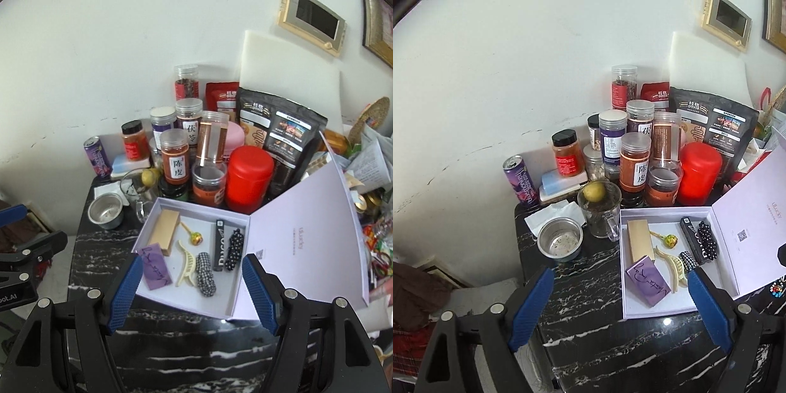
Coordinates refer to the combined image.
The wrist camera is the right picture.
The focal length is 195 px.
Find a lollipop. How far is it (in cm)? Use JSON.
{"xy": [671, 238], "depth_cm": 41.4}
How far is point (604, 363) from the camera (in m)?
0.281
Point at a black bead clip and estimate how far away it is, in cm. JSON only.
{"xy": [709, 240], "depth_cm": 40.6}
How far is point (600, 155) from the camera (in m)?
0.467
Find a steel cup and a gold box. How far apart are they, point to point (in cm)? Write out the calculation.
Steel cup: at (560, 240), depth ~ 44.1 cm
Gold box: at (640, 240), depth ~ 39.7 cm
Gap across the image ~ 18.4 cm
Depth gap = 44.1 - 39.7 = 4.4 cm
Distance = sqrt(gap across the image**2 + depth gap**2) = sqrt(18.4**2 + 4.4**2) = 18.9 cm
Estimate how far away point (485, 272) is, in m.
0.685
